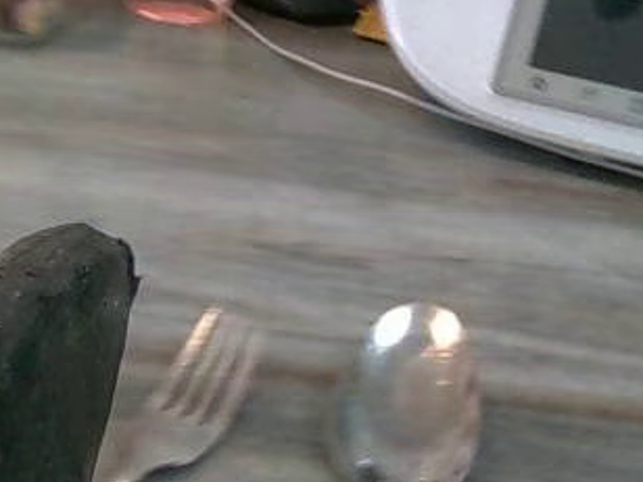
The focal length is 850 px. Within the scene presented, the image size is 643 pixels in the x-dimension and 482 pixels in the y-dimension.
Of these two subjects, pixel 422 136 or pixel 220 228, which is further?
pixel 422 136

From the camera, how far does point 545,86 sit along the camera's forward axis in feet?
1.409

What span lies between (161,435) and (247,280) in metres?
0.086

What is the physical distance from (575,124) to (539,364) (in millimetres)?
176

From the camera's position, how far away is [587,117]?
16.65 inches

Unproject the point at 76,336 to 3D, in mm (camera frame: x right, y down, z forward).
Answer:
(-24, 9, 83)

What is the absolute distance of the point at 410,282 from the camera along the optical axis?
1.055ft

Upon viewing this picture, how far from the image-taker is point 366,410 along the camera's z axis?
233mm

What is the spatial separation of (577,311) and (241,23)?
1.130 feet

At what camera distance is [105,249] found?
0.320 feet

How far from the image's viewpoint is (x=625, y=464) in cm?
25.0

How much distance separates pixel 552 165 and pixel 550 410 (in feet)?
0.671

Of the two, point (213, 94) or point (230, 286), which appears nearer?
point (230, 286)

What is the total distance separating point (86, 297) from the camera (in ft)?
0.288

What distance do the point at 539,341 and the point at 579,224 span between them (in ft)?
0.344

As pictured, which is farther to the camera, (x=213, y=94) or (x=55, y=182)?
(x=213, y=94)

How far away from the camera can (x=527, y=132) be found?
0.427 metres

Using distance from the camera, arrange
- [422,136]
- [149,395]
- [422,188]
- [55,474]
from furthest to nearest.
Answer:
1. [422,136]
2. [422,188]
3. [149,395]
4. [55,474]

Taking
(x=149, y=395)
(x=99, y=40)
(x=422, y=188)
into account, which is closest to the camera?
(x=149, y=395)

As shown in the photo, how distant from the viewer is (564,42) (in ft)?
1.424

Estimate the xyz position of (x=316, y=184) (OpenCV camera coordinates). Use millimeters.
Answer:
(-2, -26, 385)

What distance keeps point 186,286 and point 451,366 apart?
10.1cm

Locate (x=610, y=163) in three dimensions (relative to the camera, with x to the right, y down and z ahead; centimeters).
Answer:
(15.1, -4.1, 44.4)
